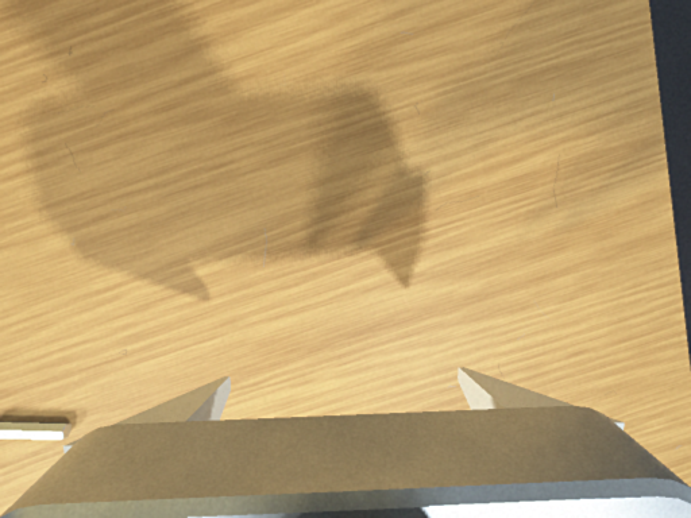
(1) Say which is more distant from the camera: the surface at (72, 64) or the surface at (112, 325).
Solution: the surface at (112, 325)
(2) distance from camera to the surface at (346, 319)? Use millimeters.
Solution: about 205 mm
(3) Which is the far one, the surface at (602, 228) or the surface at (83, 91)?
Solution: the surface at (602, 228)
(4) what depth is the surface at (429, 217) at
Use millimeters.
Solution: about 196 mm
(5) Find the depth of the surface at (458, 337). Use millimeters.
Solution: about 212 mm
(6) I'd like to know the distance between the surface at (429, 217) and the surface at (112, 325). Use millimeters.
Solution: about 185 mm
